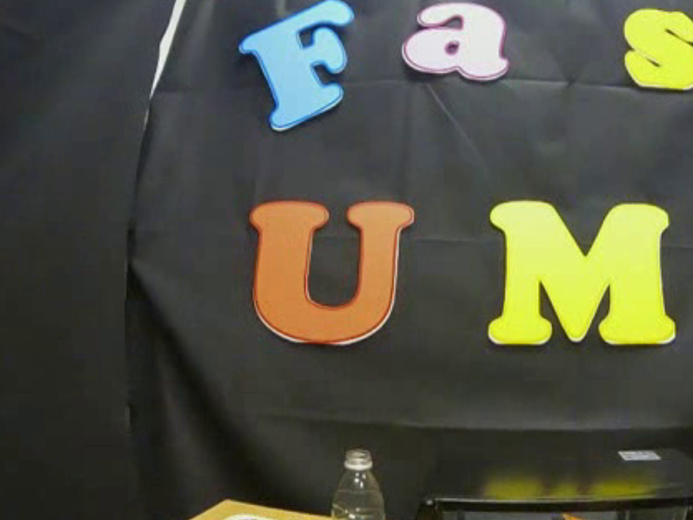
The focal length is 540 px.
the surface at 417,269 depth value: 0.990 m
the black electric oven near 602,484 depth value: 0.462 m
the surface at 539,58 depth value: 1.033 m
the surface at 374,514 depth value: 0.542 m
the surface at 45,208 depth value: 0.872 m
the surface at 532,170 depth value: 0.989 m
